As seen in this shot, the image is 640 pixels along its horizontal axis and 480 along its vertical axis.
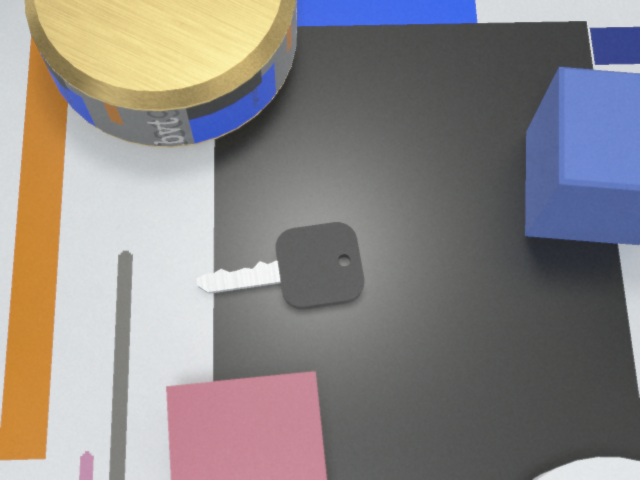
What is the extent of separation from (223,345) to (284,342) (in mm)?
19

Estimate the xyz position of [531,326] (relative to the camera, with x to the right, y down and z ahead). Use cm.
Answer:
(6.6, 2.7, 29.7)

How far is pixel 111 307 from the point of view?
0.975 ft

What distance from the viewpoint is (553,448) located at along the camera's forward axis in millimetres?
285

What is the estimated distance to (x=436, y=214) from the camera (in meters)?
0.31

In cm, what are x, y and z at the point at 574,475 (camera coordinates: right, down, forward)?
(7.0, 6.5, 26.4)

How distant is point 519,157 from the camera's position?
1.037ft

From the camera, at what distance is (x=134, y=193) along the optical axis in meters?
0.31

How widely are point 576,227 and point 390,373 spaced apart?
73mm

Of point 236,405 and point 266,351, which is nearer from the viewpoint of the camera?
point 236,405

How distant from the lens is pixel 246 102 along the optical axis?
0.990 ft

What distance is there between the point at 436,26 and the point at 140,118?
0.11 meters

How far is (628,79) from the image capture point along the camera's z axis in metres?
0.28

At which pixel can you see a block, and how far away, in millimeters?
[585, 158], 266 millimeters

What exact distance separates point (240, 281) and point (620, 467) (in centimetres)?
12.4

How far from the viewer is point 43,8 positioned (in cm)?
29.2

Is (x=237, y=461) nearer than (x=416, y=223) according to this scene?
Yes

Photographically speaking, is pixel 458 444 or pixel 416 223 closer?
pixel 458 444
